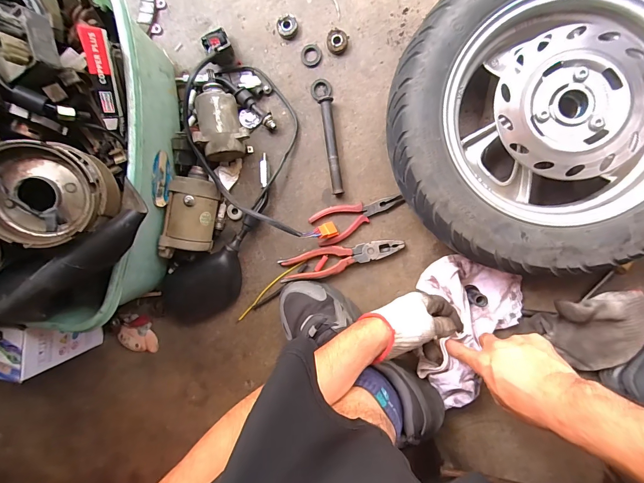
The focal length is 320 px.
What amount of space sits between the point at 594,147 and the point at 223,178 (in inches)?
18.98

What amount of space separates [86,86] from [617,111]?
0.583 metres

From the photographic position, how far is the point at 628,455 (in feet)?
0.811

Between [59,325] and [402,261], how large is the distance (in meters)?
0.464

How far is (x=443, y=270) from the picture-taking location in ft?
1.514

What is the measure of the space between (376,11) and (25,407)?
2.948 feet

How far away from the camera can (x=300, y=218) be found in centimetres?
52.5

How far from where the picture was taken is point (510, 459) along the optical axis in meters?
0.505

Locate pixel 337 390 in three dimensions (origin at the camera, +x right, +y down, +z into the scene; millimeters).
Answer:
(16, 152, 329)

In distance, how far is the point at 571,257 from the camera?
384 mm

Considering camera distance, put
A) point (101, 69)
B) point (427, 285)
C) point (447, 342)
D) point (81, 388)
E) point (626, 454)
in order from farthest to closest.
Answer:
point (81, 388), point (427, 285), point (447, 342), point (101, 69), point (626, 454)

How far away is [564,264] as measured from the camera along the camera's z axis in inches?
15.24

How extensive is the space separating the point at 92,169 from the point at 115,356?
391 millimetres

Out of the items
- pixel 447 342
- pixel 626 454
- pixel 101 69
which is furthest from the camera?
pixel 447 342

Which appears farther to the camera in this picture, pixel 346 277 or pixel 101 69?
pixel 346 277

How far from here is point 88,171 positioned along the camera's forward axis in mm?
322

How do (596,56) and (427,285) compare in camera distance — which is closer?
(596,56)

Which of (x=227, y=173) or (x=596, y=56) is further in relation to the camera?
(x=227, y=173)

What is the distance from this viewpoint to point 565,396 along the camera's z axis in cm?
30.0

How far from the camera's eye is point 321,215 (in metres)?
0.512

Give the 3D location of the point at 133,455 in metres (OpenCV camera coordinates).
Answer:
(-0.341, 0.388, 0.589)

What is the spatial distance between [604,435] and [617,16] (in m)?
0.445

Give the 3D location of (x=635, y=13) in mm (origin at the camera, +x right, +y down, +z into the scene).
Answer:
(354, -257, 367)
